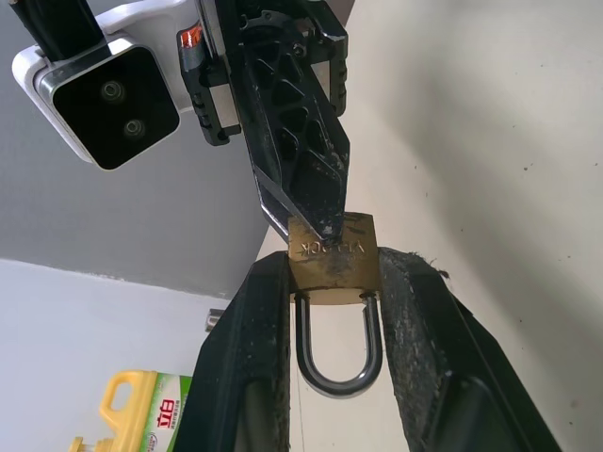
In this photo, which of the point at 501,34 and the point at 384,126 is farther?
the point at 384,126

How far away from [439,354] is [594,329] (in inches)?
4.05

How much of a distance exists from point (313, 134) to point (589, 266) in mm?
113

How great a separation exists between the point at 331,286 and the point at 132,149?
109 mm

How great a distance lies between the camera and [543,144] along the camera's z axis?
0.164m

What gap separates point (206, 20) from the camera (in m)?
0.117

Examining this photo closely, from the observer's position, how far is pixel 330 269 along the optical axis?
0.302ft

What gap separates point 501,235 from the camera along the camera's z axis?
0.175 meters

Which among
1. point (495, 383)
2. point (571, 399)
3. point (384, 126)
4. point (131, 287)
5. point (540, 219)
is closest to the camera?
point (495, 383)

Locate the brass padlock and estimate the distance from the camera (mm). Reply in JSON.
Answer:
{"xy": [334, 257], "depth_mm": 93}

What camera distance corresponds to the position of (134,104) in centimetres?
14.4

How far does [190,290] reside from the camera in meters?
0.925

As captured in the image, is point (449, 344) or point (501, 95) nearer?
point (449, 344)

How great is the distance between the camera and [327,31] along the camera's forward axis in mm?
128

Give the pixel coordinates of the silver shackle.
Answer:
(336, 362)

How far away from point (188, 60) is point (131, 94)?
0.100ft

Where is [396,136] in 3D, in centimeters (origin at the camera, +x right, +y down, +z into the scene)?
(7.6, -7.4, 29.6)

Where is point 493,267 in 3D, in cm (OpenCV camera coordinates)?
(9.2, 1.9, 17.6)

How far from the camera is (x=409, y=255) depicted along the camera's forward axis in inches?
3.43
